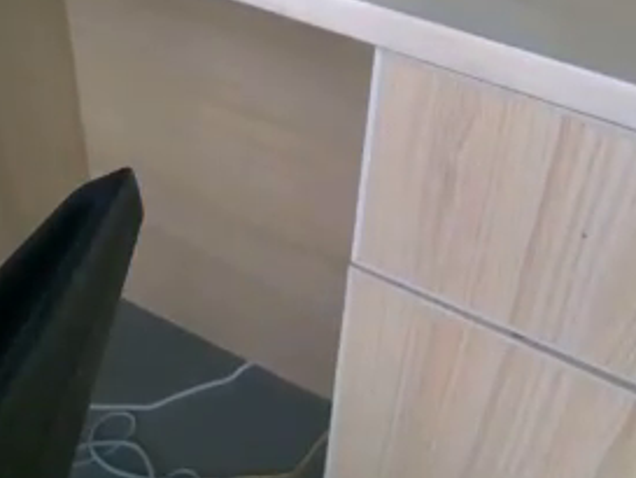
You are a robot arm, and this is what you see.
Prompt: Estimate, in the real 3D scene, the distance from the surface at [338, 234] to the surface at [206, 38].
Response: around 305 mm

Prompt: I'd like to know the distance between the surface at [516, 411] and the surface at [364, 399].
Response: around 101 mm

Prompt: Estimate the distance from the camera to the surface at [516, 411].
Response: around 410 mm

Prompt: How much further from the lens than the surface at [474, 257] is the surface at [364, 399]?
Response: around 111 mm

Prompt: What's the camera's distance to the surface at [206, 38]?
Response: around 985 mm

